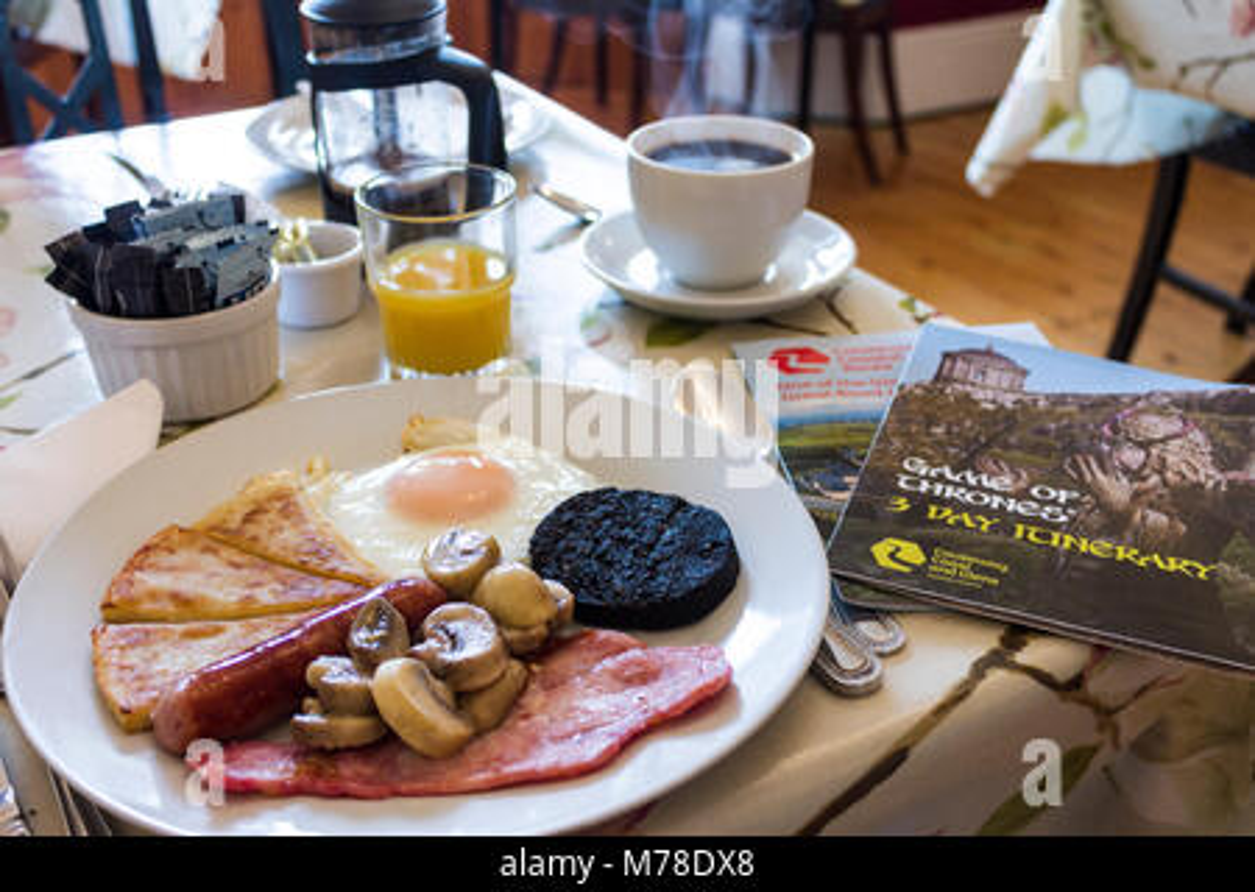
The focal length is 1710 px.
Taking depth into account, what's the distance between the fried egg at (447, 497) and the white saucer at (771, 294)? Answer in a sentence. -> The distance separating the fried egg at (447, 497) and the white saucer at (771, 294) is roughly 23.2 centimeters.
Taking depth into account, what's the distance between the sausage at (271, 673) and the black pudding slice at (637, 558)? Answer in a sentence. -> The distance separating the sausage at (271, 673) and the black pudding slice at (637, 558) is roughly 13.0 centimeters.
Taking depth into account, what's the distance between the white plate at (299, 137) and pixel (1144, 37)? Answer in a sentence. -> The distance separating the white plate at (299, 137) and pixel (1144, 37) is roughly 55.7 centimeters.
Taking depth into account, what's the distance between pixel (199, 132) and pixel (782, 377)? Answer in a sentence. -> The distance separating pixel (199, 132) and pixel (782, 377) is roughly 44.4 centimeters.
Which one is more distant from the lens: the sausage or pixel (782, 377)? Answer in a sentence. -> Between the sausage and pixel (782, 377), the greater distance from the camera belongs to pixel (782, 377).
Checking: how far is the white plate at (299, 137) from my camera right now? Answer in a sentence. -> The white plate at (299, 137) lies at roughly 95.5 centimeters from the camera.
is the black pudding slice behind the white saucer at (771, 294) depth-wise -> No.
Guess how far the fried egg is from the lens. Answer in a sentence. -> By my estimate, the fried egg is 62.6 centimeters from the camera.
